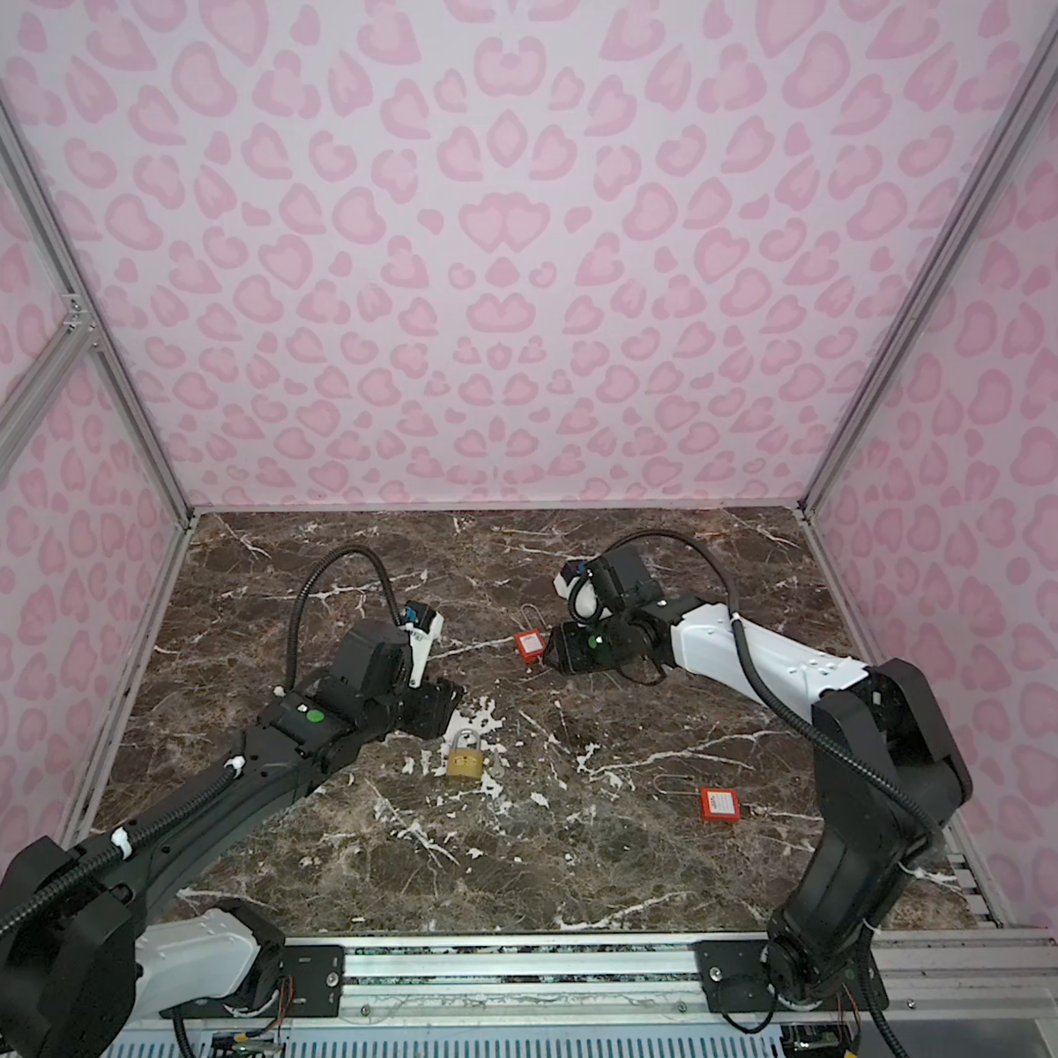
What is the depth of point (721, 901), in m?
0.806
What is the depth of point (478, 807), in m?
0.877
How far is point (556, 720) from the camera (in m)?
0.958
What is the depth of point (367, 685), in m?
0.639
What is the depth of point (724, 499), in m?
1.264
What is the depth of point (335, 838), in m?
0.856
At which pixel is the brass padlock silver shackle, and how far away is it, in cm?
(465, 751), 93.3 cm
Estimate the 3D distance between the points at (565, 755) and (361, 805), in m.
0.287
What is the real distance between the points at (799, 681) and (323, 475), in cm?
89.6
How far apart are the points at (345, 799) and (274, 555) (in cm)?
46.8
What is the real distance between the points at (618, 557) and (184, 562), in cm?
79.2
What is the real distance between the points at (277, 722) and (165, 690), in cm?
50.3
